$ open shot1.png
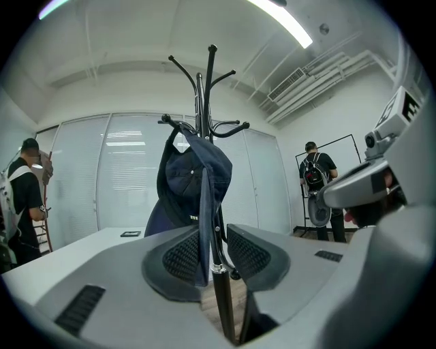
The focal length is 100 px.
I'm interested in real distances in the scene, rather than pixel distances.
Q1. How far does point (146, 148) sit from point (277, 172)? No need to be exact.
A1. ~8 ft

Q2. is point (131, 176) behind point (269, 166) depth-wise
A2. No

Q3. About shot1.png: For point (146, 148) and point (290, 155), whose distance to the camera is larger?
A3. Point (290, 155)

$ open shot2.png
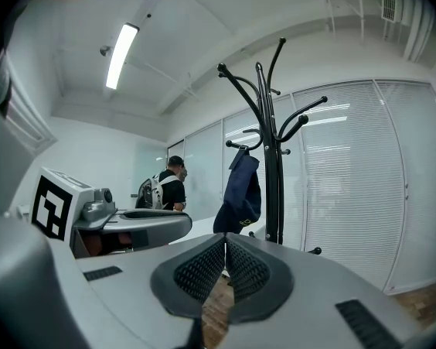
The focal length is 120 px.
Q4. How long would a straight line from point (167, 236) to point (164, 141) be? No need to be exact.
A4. ~10 ft

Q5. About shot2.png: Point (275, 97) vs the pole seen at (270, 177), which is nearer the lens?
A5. The pole seen at (270, 177)

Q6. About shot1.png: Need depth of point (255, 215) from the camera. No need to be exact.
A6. ~5 ft

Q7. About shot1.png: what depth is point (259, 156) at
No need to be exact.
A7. ~6 ft

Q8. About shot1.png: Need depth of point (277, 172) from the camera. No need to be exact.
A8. ~7 ft

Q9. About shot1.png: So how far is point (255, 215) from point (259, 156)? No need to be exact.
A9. ~3 ft

